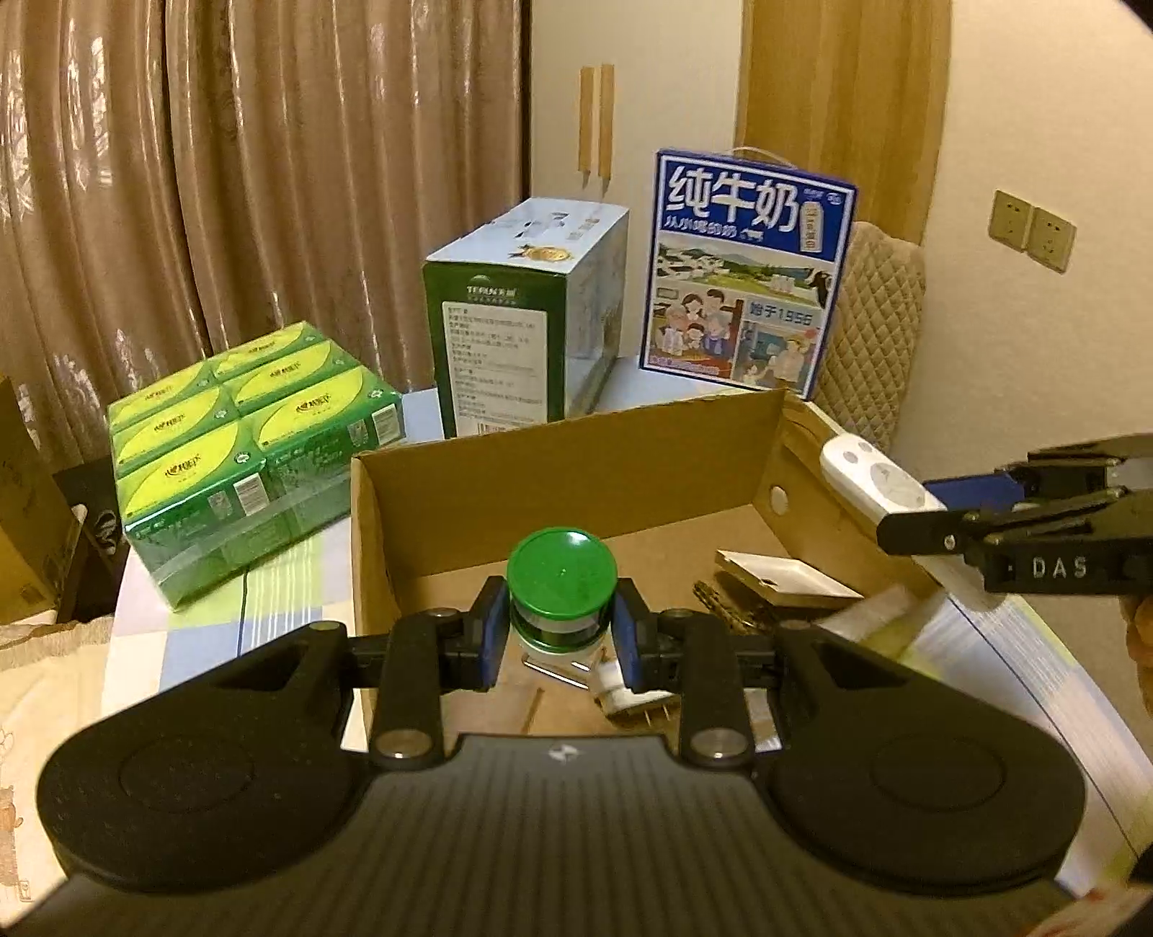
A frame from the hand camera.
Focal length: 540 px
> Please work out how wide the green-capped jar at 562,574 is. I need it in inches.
1.1
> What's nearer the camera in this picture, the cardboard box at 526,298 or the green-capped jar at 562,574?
green-capped jar
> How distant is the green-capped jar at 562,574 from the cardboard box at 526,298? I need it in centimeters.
31.4
